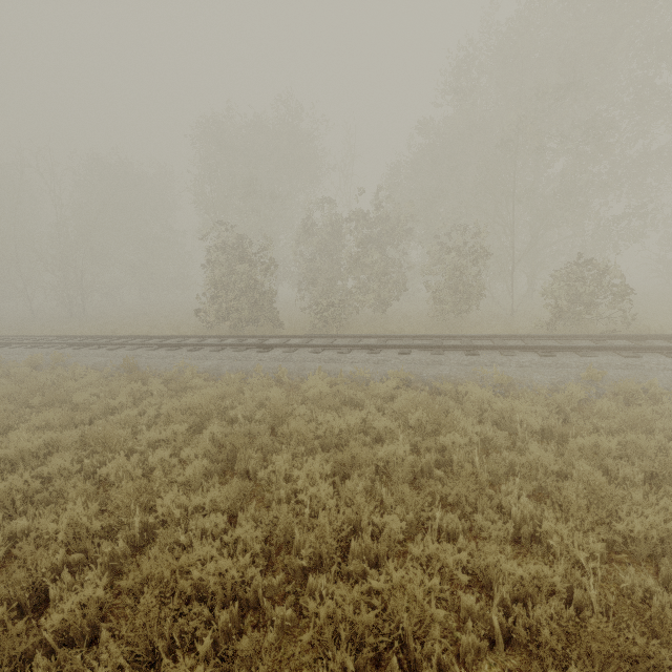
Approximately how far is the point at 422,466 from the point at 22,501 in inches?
244

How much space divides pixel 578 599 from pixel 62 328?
30512 millimetres

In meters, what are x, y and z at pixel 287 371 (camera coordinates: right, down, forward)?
(-1.48, 1.06, 10.17)

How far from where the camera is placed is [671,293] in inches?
904

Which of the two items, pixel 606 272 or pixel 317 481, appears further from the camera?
pixel 606 272

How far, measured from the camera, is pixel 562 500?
408cm

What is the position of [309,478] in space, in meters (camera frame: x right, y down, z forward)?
(-0.40, 2.10, 4.97)

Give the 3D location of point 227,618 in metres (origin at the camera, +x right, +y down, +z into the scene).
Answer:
(-1.02, 2.66, 3.16)

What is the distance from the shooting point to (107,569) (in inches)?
157

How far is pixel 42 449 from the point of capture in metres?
6.45

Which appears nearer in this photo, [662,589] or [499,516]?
[662,589]

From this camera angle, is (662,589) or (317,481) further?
(317,481)

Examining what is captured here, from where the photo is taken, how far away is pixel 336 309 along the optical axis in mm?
17750

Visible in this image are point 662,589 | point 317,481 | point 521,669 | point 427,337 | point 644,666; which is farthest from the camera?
point 427,337

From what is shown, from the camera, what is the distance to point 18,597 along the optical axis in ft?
11.6

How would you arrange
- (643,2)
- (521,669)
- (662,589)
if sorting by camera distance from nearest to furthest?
1. (521,669)
2. (662,589)
3. (643,2)

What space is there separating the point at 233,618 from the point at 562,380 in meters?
8.35

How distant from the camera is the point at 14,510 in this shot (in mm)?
5066

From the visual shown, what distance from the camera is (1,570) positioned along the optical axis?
4.23 m

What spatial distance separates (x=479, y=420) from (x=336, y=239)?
15.1 meters

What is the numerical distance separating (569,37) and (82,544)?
91.7ft

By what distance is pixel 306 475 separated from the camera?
494 cm
